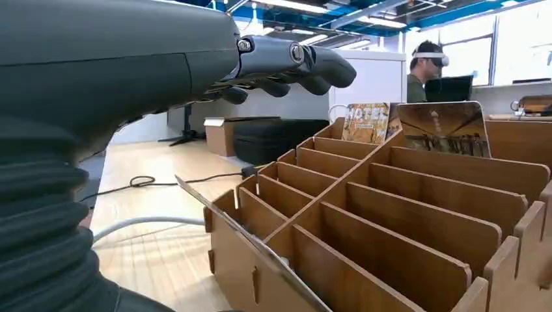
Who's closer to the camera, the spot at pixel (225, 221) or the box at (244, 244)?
The box at (244, 244).
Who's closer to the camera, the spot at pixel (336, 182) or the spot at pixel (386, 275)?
The spot at pixel (386, 275).
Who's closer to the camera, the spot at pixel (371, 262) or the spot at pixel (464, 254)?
The spot at pixel (464, 254).
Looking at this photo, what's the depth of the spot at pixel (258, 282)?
About 16.8 centimeters.
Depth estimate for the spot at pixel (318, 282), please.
About 15.2 centimeters.
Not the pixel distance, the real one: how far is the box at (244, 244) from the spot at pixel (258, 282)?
About 2.5 centimeters.
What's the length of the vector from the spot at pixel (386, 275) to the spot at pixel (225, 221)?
About 11.6 centimeters.
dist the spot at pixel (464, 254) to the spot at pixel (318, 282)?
About 7.3 centimeters.
